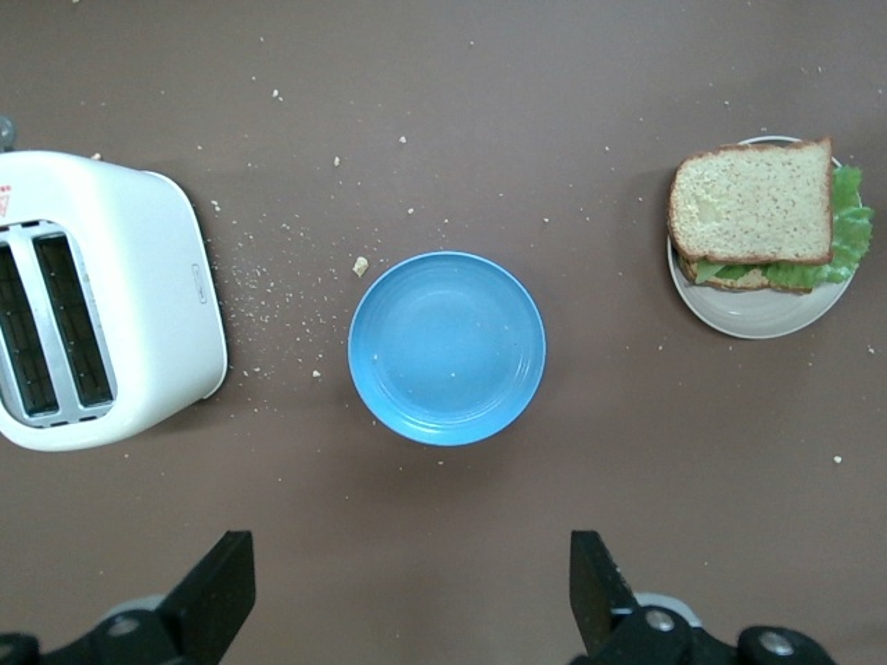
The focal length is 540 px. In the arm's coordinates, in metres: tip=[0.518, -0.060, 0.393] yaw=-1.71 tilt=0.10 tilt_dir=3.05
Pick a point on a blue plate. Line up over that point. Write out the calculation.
Blue plate: pixel (446, 348)
Going straight down, the gripper lands at: (436, 328)
Gap right in the picture ~ 0.011 m
Gap up in the picture ~ -0.021 m
Picture right, in the arm's axes = (cos(yaw), sin(yaw)) = (cos(-1.71), sin(-1.71)) = (-0.139, -0.990)
Picture up, in the arm's axes = (-sin(yaw), cos(yaw)) = (0.990, -0.139)
Move = gap right * picture right + gap up * picture up = 0.011 * (-0.139, -0.990) + (-0.021) * (0.990, -0.139) = (-0.022, -0.008) m
Goal = tip + move = (0.518, -0.060) + (-0.022, -0.008) = (0.496, -0.068) m
Length of the move = sqrt((-0.022)**2 + (-0.008)**2) = 0.023 m
Lined up to begin with (within 0.02 m)? 0.023 >= 0.02, so no
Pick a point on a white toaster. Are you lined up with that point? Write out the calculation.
White toaster: pixel (96, 298)
Going straight down, the gripper lands at: (436, 328)
Gap right in the picture ~ -0.242 m
Gap up in the picture ~ 0.054 m
Picture right, in the arm's axes = (cos(yaw), sin(yaw)) = (cos(-1.71), sin(-1.71)) = (-0.139, -0.990)
Picture up, in the arm's axes = (-sin(yaw), cos(yaw)) = (0.990, -0.139)
Move = gap right * picture right + gap up * picture up = -0.242 * (-0.139, -0.990) + 0.054 * (0.990, -0.139) = (0.087, 0.232) m
Goal = tip + move = (0.518, -0.060) + (0.087, 0.232) = (0.605, 0.172) m
Length of the move = sqrt(0.087**2 + 0.232**2) = 0.248 m
Lined up (within 0.02 m)? 0.248 >= 0.02, so no
